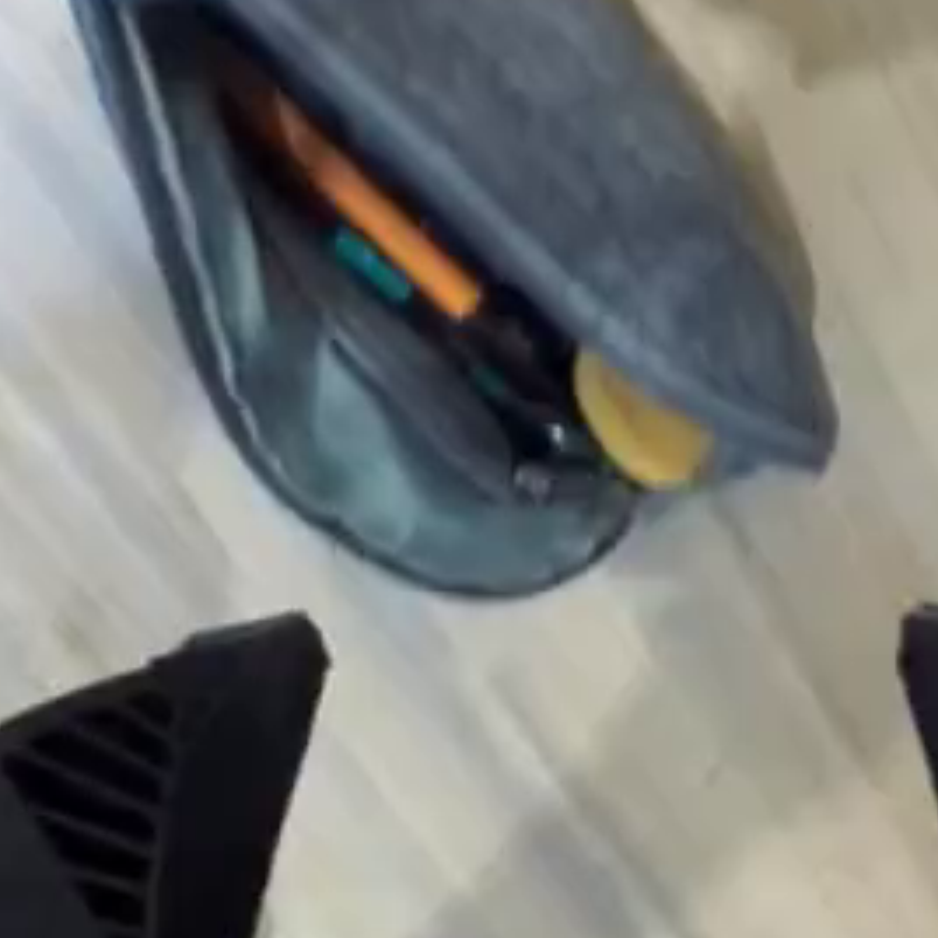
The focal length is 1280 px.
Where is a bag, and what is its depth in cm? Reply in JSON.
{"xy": [358, 243], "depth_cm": 30.8}
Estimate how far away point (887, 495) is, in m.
0.364
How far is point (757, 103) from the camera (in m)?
0.317
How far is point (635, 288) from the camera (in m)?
0.260
